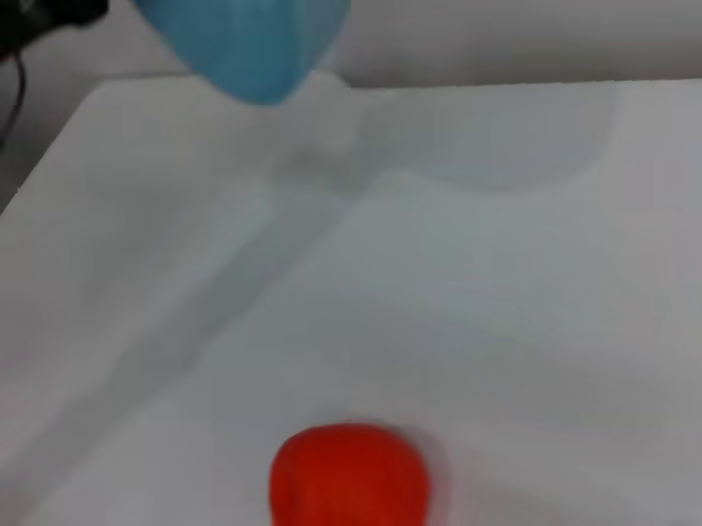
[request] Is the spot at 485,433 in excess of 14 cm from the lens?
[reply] yes
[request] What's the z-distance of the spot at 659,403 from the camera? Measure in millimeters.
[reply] approx. 317 mm
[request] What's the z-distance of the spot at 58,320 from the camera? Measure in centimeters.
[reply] approx. 59.8 cm
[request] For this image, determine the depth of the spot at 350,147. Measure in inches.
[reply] approx. 20.9 in
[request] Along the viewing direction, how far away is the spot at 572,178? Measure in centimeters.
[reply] approx. 41.1 cm
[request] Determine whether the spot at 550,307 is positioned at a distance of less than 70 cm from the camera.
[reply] yes
